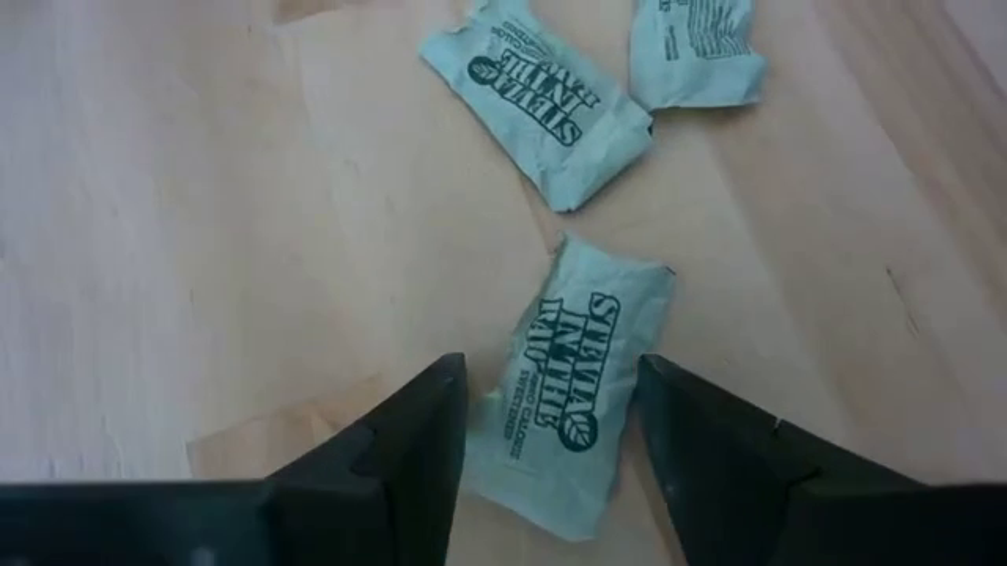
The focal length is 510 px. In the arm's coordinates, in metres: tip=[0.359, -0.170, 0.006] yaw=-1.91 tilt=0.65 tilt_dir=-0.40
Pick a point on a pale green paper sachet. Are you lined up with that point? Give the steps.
Pale green paper sachet: at (551, 415)
Where the gripper would land if lowered vertically: (554, 376)
Error right in the image ≈ -0.001 m
Error up in the image ≈ -0.008 m
Image right, in the arm's axes = (cos(yaw), sin(yaw)) = (cos(-1.91), sin(-1.91)) = (-0.333, -0.943)
Image up, in the arm's axes = (-sin(yaw), cos(yaw)) = (0.943, -0.333)
Move = error right × image right + error up × image up = -0.001 × (-0.333, -0.943) + (-0.008) × (0.943, -0.333) = (-0.007, 0.004) m
Target = tip + move = (0.359, -0.170) + (-0.007, 0.004) = (0.352, -0.166) m
Distance to move = √((-0.007)² + 0.004²) = 0.008 m
Lined up (within 0.02 m)? 0.008 < 0.02, so yes
